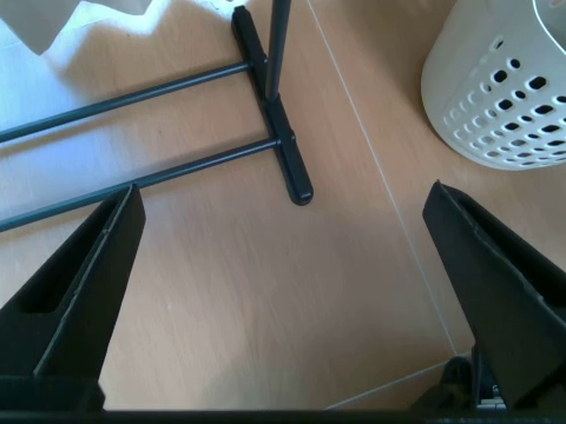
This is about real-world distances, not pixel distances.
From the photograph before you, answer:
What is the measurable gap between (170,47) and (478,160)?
634 millimetres

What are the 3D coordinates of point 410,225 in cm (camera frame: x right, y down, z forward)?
(23.6, 2.5, 73.4)

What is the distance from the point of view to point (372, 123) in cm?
76.7

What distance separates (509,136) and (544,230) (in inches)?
9.82

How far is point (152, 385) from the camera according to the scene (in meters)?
0.640

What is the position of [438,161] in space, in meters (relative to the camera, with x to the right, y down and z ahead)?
(0.297, -0.097, 0.763)

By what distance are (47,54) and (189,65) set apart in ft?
0.932

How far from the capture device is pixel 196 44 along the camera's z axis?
2.522 ft

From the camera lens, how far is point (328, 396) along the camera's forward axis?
0.661 metres

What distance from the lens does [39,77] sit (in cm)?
72.6

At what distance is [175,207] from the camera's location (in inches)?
27.69

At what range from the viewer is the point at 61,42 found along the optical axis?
0.743 meters

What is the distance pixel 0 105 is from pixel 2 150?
9.1cm

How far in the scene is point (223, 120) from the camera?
0.741m

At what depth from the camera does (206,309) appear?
2.206ft

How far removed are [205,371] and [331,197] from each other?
0.384 m

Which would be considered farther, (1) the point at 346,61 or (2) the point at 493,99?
(1) the point at 346,61

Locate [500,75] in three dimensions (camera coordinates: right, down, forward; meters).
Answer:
(0.296, -0.186, 0.543)

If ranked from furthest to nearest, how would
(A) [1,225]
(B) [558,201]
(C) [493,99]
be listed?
(B) [558,201] → (A) [1,225] → (C) [493,99]

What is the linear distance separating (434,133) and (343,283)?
1.135 ft

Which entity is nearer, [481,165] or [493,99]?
[493,99]

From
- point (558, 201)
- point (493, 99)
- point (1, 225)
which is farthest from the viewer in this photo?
point (558, 201)

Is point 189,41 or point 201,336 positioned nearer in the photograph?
point 201,336
